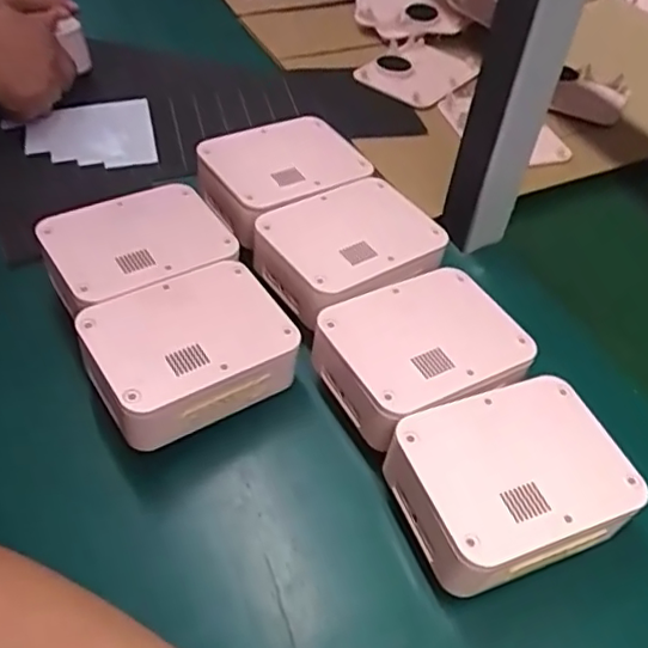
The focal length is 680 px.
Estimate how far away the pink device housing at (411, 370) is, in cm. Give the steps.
Edges: (332, 393), (498, 303)
Real span ≈ 12.9 cm
Span in the image = √((498 - 332)² + (393 - 303)²) = 189 px
Depth = focal length · real span / span in the image = 680 · 12.9 / 189 = 46.4 cm
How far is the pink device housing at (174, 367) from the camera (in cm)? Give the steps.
Edges: (96, 391), (279, 306)
Real span ≈ 14.1 cm
Span in the image = √((279 - 96)² + (391 - 306)²) = 202 px
Depth = focal length · real span / span in the image = 680 · 14.1 / 202 = 47.5 cm
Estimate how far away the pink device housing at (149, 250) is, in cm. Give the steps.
Edges: (49, 277), (218, 216)
Real span ≈ 14.0 cm
Span in the image = √((218 - 49)² + (277 - 216)²) = 180 px
Depth = focal length · real span / span in the image = 680 · 14.0 / 180 = 52.9 cm
